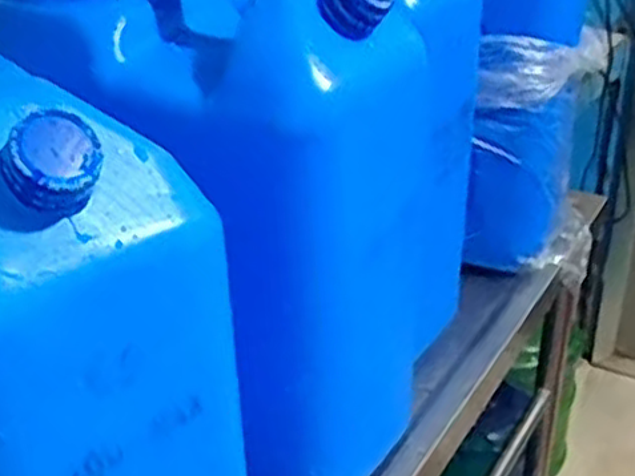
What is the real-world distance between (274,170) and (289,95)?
4.7 centimetres

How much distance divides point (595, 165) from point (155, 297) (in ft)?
5.280

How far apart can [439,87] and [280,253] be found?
0.215 meters

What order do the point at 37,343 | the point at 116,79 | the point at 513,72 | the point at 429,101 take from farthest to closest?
1. the point at 513,72
2. the point at 429,101
3. the point at 116,79
4. the point at 37,343

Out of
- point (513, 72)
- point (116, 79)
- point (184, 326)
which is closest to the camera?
point (184, 326)

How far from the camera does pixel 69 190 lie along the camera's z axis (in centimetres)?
35.3

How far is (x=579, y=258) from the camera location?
1.024 metres

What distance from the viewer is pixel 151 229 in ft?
1.284

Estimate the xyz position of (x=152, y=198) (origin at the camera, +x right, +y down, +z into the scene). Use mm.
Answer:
(-76, -18, 397)

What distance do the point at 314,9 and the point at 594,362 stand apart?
1.828 metres

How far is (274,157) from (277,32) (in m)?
0.073

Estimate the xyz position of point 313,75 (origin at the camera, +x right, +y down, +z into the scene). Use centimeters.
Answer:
(-0.3, -9.5, 51.9)

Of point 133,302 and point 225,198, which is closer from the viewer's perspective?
point 133,302

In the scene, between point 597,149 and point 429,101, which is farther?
point 597,149

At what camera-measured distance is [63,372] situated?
0.372 meters

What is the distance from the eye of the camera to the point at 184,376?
17.08 inches

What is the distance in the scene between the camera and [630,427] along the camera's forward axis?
1.931m

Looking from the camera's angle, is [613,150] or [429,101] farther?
[613,150]

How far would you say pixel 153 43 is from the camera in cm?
60.9

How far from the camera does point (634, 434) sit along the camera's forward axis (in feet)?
6.324

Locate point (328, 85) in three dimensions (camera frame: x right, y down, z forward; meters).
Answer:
(0.006, -0.090, 0.523)

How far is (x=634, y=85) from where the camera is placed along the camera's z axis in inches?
71.43

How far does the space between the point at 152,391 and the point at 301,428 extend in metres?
0.234
